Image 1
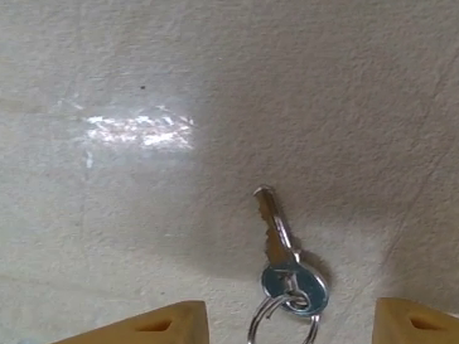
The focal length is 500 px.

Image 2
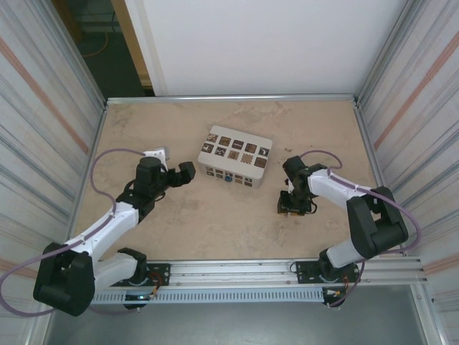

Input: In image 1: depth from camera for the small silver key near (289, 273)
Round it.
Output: 10 cm
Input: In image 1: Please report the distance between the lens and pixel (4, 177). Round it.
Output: 11 cm
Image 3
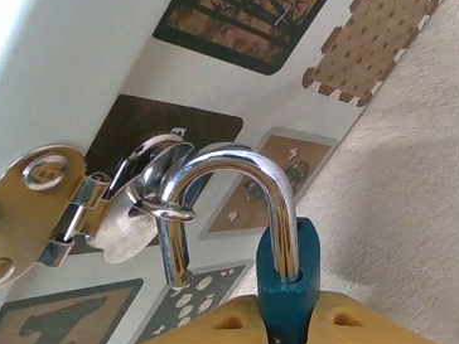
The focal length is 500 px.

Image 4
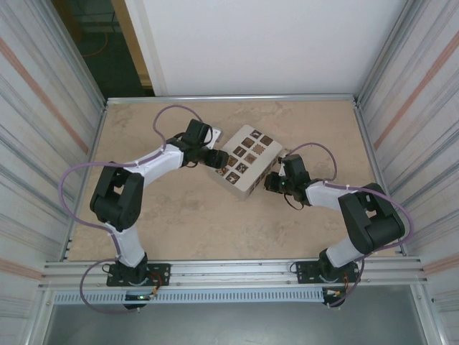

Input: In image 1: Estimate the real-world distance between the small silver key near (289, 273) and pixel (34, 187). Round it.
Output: 5 cm
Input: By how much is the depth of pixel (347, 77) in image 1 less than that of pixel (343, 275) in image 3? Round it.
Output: 4 cm
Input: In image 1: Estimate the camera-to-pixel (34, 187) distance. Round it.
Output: 11 cm
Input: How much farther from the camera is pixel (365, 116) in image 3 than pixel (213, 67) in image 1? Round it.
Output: 3 cm
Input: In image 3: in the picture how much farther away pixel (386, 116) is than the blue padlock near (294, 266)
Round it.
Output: 3 cm
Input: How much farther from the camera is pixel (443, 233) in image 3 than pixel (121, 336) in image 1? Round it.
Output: 2 cm
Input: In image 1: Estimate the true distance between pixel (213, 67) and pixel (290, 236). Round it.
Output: 4 cm
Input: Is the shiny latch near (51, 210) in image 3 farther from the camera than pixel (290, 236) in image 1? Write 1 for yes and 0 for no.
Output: 0
